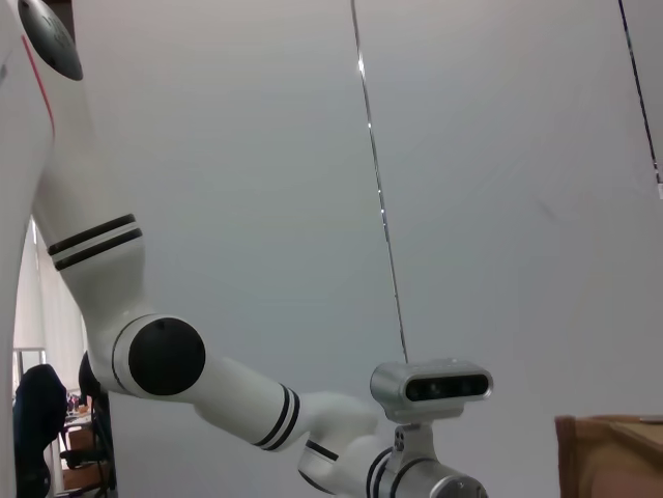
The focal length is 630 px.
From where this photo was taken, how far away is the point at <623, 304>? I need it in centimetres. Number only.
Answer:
84.9
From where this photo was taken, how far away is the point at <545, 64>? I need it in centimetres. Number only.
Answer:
88.9
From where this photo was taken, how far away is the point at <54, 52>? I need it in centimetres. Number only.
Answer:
42.2
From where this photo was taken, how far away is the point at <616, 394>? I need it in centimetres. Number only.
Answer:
83.3
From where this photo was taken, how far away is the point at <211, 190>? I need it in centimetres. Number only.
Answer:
81.8
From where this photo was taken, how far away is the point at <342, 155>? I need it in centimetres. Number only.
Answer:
84.6
